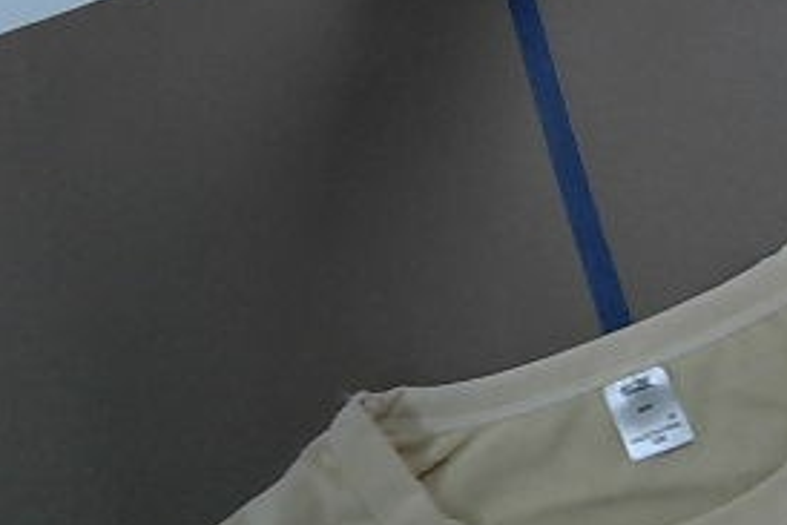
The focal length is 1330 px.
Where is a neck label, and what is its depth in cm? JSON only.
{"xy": [656, 417], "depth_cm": 41.3}
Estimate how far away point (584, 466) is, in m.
0.412
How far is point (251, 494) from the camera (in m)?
0.436
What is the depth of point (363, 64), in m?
0.492
